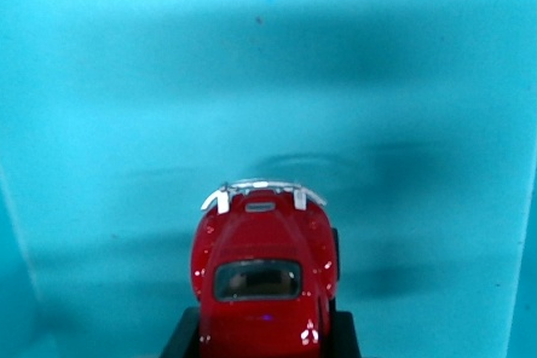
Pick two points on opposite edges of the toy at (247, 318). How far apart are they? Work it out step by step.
Actual span ≈ 3.7 cm
Edge pixels: (200, 318), (329, 318)
Span in the image = 329 − 200 = 129 px
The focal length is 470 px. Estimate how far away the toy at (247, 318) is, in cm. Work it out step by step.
Distance from the camera = focal length × actual span ÷ span in the image = 470 × 3.7 ÷ 129 = 13.5 cm
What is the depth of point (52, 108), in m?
0.175
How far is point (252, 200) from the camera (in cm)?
15.4
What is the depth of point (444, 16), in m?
0.169
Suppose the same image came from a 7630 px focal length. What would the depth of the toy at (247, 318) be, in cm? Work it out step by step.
Distance from the camera = focal length × actual span ÷ span in the image = 7630 × 3.7 ÷ 129 = 218.8 cm
